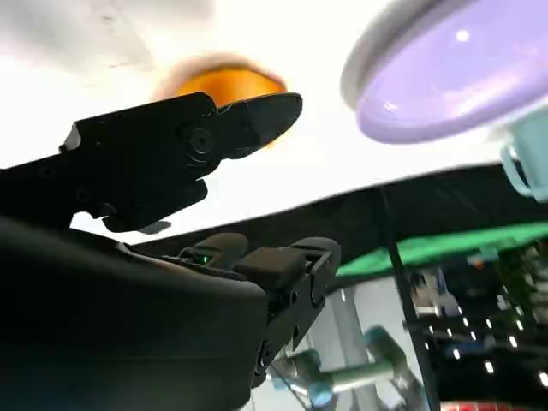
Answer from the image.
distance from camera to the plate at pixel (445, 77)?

11 inches

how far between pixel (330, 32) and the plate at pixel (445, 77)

5 inches

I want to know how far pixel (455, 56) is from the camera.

10 inches

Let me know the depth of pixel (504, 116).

13 inches

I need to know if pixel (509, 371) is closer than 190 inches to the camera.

yes

